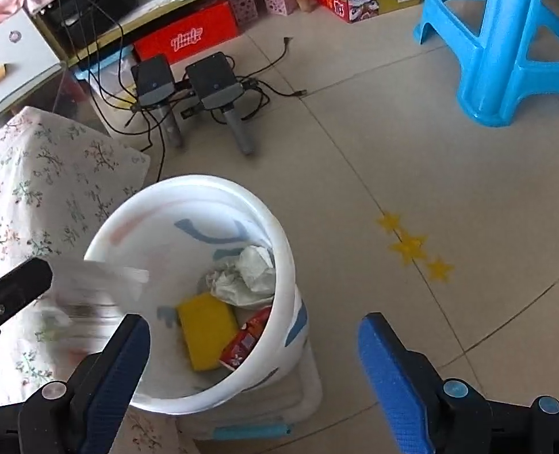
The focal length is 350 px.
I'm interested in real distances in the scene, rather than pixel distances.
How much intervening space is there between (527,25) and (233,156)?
0.639m

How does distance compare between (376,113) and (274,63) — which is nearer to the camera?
(376,113)

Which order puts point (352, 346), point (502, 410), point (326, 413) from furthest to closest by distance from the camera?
1. point (352, 346)
2. point (326, 413)
3. point (502, 410)

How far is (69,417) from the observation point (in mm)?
62

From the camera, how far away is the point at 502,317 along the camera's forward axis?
1.542 ft

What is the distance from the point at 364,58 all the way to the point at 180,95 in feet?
1.467

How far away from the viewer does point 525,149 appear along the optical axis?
0.594m

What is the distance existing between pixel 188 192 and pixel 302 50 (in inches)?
27.27

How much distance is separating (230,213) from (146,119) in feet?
1.922

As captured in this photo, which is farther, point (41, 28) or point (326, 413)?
point (41, 28)

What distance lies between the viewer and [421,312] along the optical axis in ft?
1.650

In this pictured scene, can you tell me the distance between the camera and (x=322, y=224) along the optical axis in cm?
59.9

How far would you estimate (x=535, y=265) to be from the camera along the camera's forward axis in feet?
1.617

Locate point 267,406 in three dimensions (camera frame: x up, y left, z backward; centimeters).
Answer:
(-20.2, 1.1, -36.4)

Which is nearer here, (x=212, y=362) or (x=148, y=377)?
(x=148, y=377)

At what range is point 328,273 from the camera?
1.829 feet

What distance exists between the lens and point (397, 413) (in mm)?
78

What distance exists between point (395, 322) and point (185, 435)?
1.126ft

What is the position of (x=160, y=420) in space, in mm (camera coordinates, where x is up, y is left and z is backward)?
(-183, 109, -285)

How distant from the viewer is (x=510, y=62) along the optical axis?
514 millimetres

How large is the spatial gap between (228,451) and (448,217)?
1.702ft

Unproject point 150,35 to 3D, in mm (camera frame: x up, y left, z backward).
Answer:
(510, 334, -796)

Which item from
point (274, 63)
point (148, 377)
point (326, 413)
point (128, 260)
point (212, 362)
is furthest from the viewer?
point (274, 63)
